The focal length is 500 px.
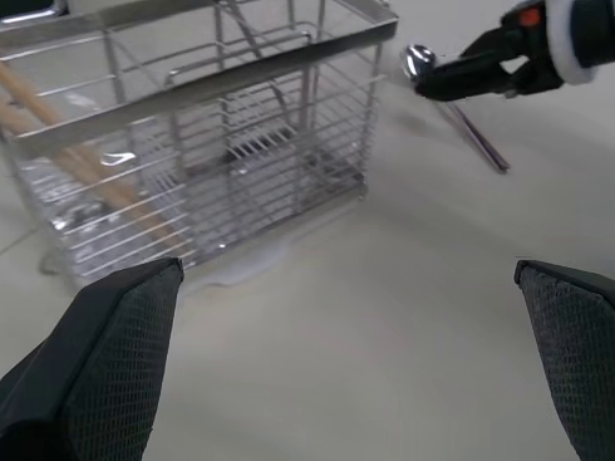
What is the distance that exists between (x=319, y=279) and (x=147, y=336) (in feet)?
0.764

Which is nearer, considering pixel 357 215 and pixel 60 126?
pixel 60 126

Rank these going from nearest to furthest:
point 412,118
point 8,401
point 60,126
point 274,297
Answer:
point 8,401, point 60,126, point 274,297, point 412,118

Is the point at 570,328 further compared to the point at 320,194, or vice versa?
the point at 320,194

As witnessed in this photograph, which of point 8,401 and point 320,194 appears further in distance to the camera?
point 320,194

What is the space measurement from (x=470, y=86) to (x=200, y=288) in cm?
23.7

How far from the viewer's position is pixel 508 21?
33.1cm

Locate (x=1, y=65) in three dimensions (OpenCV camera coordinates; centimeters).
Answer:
(-14.0, -7.6, 22.5)

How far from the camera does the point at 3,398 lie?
5.9cm

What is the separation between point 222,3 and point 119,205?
0.425 feet

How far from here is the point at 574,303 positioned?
8.2 cm

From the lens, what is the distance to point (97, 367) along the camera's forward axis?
63 mm

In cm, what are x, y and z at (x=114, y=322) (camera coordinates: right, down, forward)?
(-2.7, 1.3, 6.9)

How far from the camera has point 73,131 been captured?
7.98 inches

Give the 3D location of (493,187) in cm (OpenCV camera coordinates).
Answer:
(14.3, -3.3, 38.0)

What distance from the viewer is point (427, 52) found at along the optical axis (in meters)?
0.428

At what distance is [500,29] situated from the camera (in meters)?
0.335

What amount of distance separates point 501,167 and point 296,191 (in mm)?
168

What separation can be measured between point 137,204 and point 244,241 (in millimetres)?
75

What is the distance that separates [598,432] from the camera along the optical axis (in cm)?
7.4

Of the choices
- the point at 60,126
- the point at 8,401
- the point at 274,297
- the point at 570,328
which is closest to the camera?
the point at 8,401

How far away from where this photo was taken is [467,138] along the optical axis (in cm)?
42.0

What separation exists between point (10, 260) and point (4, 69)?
0.131 meters
